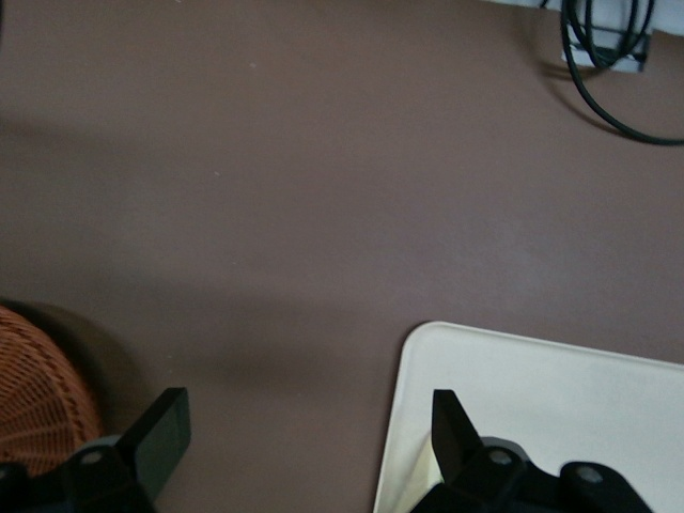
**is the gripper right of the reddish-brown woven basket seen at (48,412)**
yep

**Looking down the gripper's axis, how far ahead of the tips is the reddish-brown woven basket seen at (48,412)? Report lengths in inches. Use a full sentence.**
Along where the gripper points, the separation between its tips and the reddish-brown woven basket seen at (48,412) is 8.0 in.

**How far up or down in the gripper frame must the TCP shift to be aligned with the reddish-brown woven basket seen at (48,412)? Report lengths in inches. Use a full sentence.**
In the gripper's own frame, the vertical correction needed to align with the reddish-brown woven basket seen at (48,412) is 4.8 in down.

